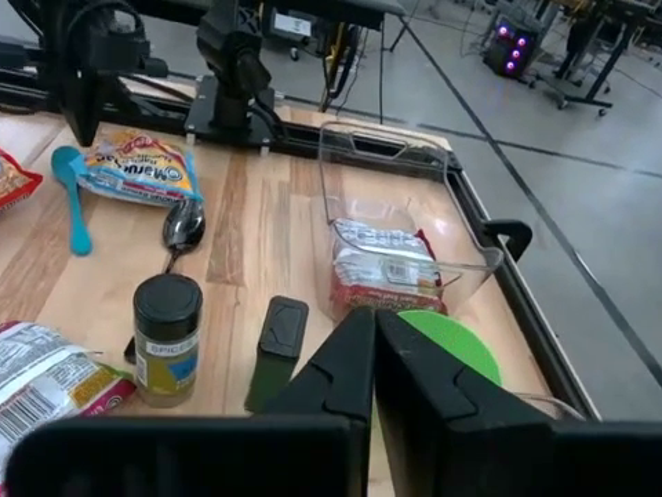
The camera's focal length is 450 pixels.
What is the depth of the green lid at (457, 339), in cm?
39.8
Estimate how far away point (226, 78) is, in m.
0.603
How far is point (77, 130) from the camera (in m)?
0.474
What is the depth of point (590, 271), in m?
2.378
